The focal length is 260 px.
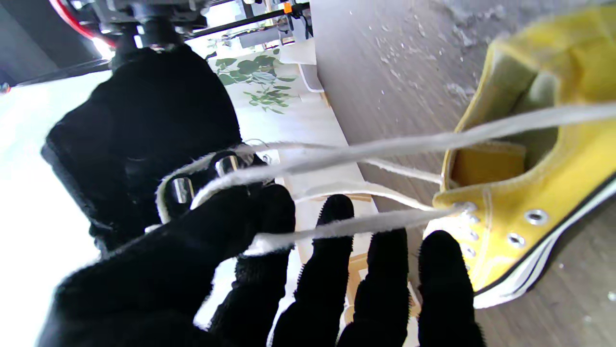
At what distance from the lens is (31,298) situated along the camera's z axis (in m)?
0.44

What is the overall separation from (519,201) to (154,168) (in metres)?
0.17

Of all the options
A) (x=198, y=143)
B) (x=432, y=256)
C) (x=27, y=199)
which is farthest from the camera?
(x=27, y=199)

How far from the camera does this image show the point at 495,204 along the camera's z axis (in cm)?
11.6

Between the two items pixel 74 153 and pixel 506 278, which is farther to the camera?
pixel 506 278

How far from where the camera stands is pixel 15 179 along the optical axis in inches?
23.53

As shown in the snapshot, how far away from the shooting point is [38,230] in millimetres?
513

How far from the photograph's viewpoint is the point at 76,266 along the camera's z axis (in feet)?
1.54

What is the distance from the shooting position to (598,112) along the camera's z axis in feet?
0.24

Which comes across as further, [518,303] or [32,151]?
[32,151]

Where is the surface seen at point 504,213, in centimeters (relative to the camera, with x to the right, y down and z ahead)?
(9.2, 1.2, 11.7)

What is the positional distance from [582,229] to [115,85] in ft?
0.77

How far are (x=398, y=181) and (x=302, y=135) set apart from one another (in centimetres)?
30.2

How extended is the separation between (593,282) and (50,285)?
68.0cm

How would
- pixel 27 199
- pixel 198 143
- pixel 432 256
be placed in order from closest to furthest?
pixel 432 256
pixel 198 143
pixel 27 199

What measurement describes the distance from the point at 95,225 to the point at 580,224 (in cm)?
22.4

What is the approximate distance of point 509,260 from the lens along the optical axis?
0.13m

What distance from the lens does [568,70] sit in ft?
0.23

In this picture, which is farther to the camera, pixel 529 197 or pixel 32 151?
pixel 32 151

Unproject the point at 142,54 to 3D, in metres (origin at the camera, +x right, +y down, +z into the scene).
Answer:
(-0.073, -0.062, 0.123)

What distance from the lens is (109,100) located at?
11.9 cm

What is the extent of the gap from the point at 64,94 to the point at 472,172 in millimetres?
1082

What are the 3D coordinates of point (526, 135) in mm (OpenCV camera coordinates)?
(105, -24, 120)
